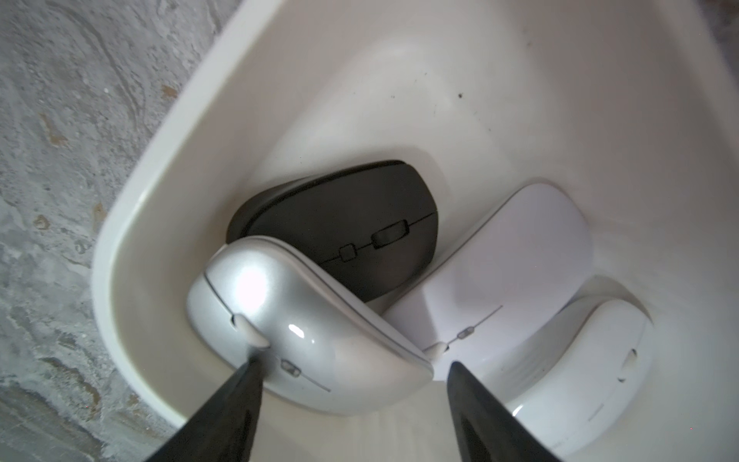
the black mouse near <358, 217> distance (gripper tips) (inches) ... 2.2
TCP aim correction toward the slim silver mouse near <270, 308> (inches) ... 1.1 to the left / 1.1 up
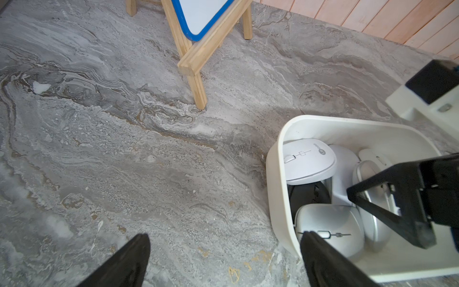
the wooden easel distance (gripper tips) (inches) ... 6.6
